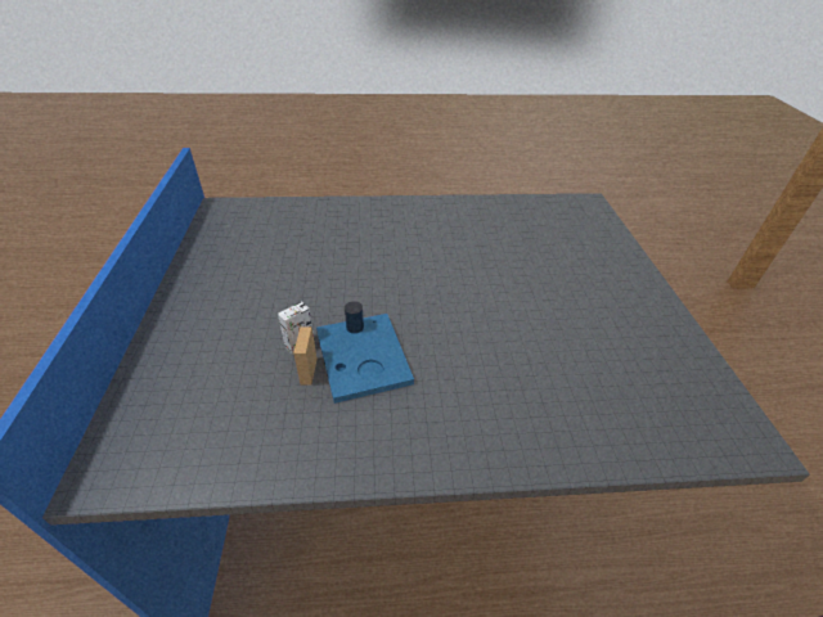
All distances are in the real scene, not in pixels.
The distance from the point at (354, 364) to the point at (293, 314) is 16.2 cm.
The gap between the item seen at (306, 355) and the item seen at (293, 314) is 2.8 cm.
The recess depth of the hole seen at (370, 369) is 0.9 cm.
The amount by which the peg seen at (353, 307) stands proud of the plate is 6.1 cm.
